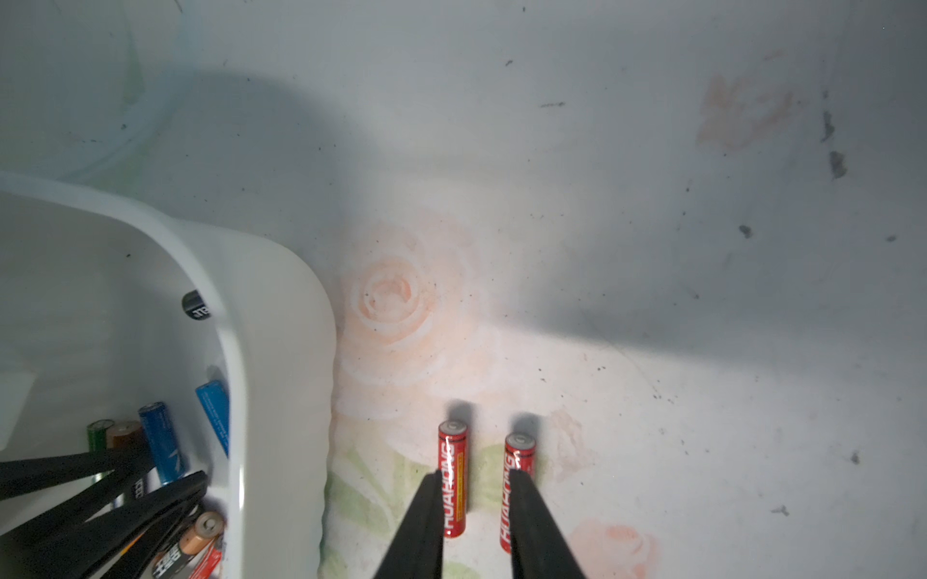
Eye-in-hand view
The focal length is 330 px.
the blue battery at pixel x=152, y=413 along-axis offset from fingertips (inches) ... 2.7
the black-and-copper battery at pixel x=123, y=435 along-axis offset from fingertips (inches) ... 2.5
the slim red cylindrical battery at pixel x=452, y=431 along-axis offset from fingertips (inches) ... 1.7
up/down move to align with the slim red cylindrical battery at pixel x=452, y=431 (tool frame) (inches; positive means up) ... -1.1
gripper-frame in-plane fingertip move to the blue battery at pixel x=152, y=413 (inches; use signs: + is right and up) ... -6.8, -1.8
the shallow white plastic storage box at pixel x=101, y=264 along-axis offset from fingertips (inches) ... 4.2
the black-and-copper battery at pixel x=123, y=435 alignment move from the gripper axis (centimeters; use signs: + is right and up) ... -18.8, -5.5
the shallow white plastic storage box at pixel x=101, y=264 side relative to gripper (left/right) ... left
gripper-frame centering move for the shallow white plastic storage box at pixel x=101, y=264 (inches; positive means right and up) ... -8.1, 0.9
